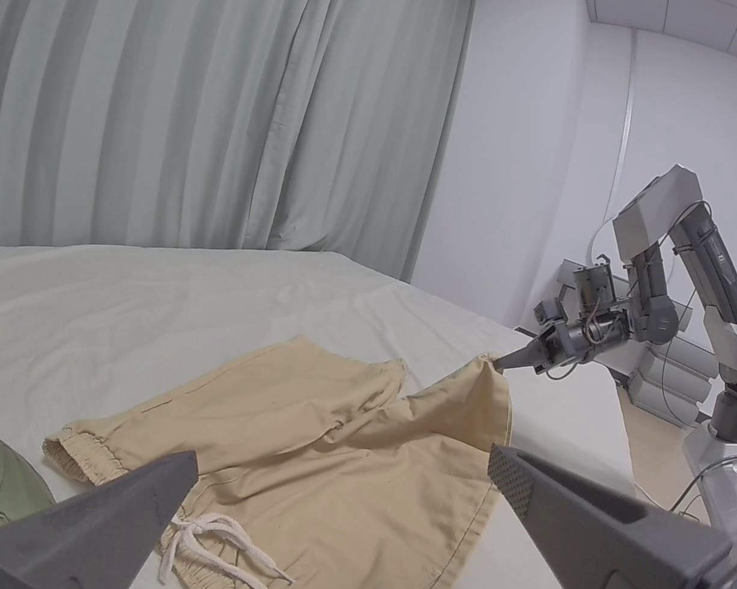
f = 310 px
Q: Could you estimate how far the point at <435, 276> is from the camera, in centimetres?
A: Roughly 234 cm
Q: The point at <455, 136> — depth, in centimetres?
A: Roughly 212 cm
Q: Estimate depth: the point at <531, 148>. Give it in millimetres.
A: Roughly 1906 mm
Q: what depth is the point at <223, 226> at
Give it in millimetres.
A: Roughly 1240 mm
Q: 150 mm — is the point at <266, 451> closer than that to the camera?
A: No
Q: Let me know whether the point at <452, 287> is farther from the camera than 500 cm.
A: No
